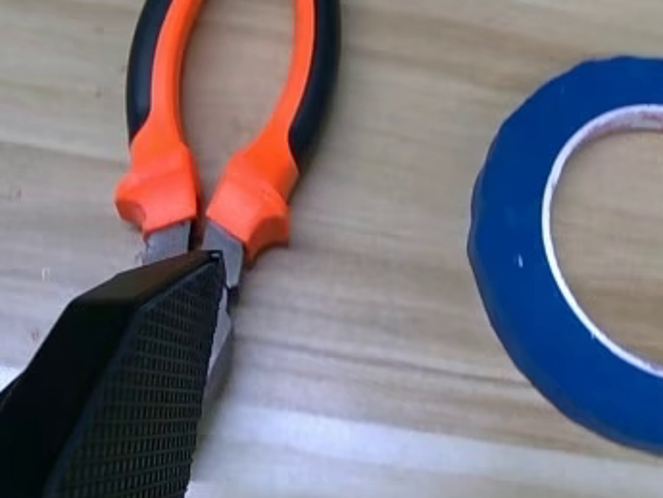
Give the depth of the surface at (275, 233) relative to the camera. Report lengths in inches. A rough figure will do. 7 in
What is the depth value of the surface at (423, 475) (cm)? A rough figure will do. 18 cm
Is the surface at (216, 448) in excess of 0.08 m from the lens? yes
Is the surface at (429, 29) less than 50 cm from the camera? yes
